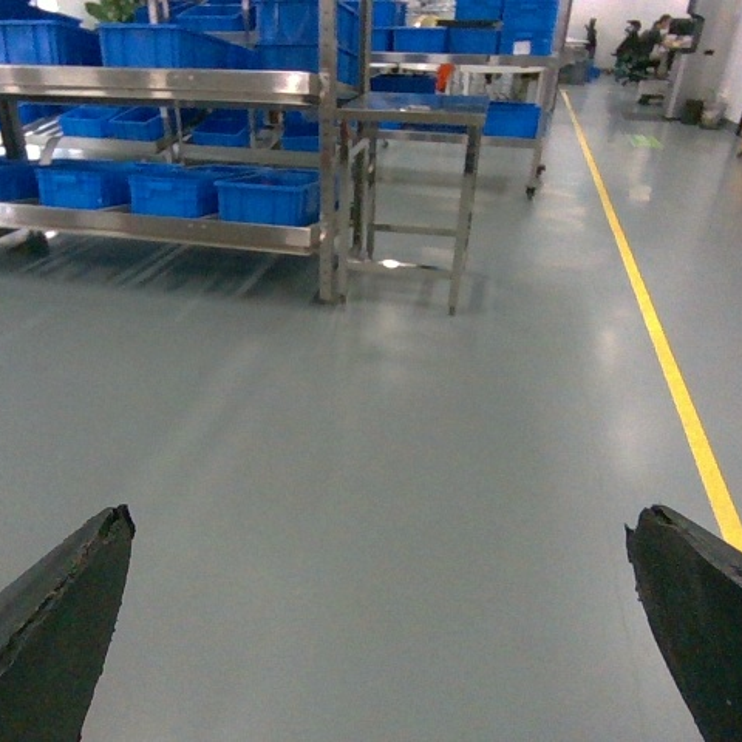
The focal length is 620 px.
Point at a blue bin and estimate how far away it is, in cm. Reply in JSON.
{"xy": [274, 197], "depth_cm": 235.4}
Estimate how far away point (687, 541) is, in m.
0.090
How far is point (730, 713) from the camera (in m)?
0.079
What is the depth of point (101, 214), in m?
2.554
